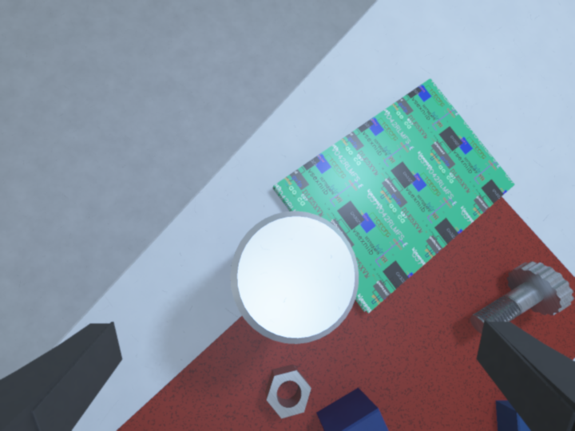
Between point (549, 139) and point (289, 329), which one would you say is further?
point (549, 139)

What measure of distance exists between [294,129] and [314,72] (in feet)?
0.23

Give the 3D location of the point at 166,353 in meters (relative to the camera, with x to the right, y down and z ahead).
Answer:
(-0.101, 0.115, 0.250)

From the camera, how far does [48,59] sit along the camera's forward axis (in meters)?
1.08

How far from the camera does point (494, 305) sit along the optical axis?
271 mm

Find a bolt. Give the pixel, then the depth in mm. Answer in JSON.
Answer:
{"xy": [526, 294], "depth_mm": 271}

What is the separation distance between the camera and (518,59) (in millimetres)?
359

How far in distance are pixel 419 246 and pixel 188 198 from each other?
918 millimetres

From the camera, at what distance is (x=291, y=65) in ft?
3.99

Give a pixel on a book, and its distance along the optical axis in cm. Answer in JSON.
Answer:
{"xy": [399, 187], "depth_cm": 29.5}

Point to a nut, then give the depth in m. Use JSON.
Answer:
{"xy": [293, 401], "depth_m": 0.248}

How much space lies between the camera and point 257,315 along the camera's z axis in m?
0.16

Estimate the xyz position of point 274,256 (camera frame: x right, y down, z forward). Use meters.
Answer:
(-0.007, 0.023, 0.166)

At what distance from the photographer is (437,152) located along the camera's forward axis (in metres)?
0.31

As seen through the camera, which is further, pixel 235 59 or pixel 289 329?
pixel 235 59

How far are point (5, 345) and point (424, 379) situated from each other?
1196 mm

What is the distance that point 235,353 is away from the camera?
10.11 inches

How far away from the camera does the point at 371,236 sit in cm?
28.2

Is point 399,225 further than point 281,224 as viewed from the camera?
Yes

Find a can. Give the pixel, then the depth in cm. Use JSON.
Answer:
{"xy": [294, 277], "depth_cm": 16.6}

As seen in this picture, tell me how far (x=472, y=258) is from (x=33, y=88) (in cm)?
140.3
